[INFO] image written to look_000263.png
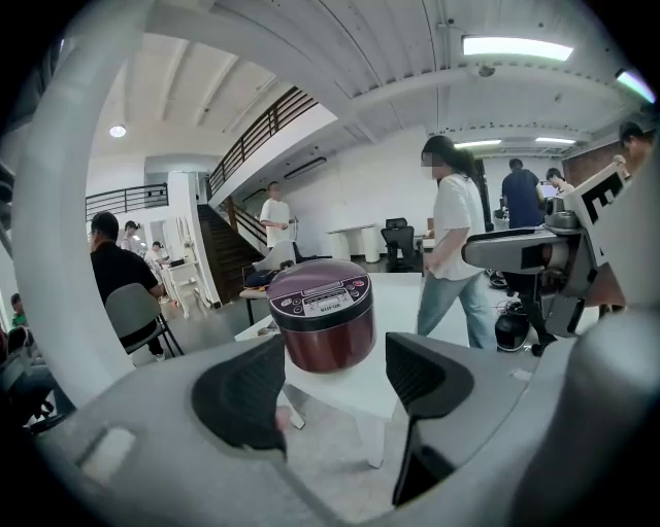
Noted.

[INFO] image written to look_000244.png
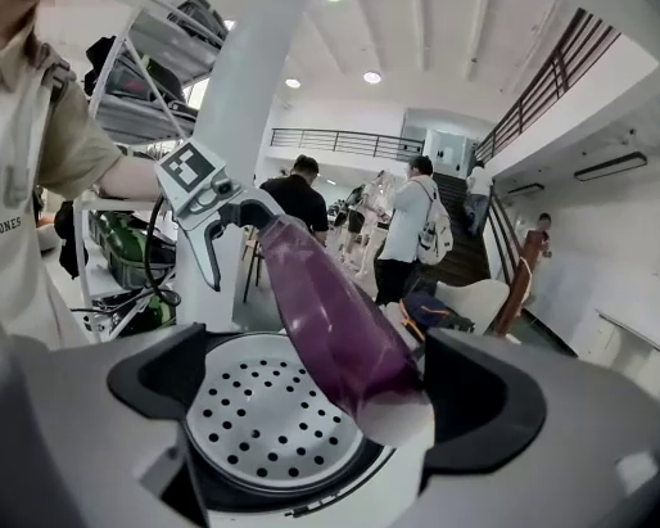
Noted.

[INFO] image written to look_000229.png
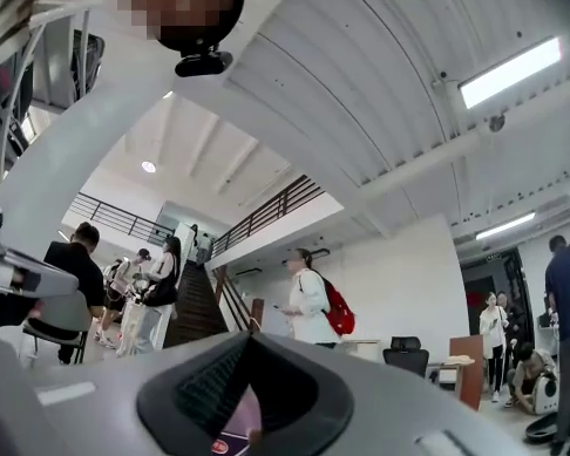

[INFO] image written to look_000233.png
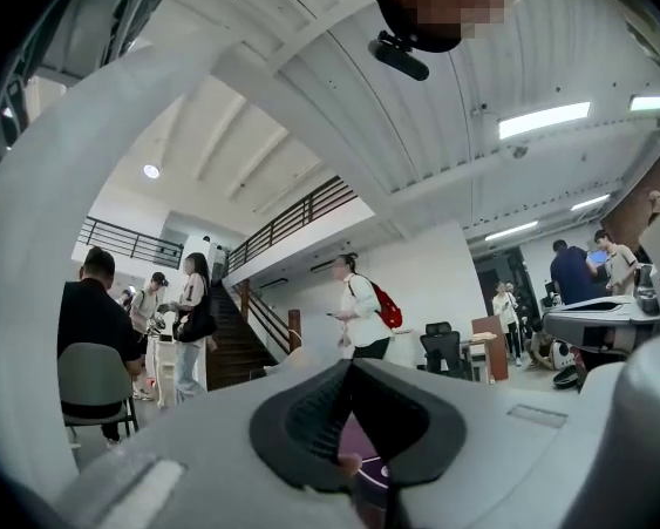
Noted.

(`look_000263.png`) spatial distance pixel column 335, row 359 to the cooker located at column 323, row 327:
8.1 cm.
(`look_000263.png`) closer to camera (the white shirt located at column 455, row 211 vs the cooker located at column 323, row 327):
The cooker.
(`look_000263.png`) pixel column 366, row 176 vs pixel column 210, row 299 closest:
Pixel column 210, row 299.
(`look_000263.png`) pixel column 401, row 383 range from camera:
6.7 cm.
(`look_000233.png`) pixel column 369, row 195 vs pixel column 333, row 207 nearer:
Pixel column 369, row 195.
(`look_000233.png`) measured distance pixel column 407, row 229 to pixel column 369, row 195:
125.1 cm.
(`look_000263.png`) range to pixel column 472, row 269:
63.0 cm.
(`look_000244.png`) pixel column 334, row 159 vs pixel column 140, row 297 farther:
Pixel column 334, row 159.
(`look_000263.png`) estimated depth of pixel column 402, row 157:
251.9 cm.
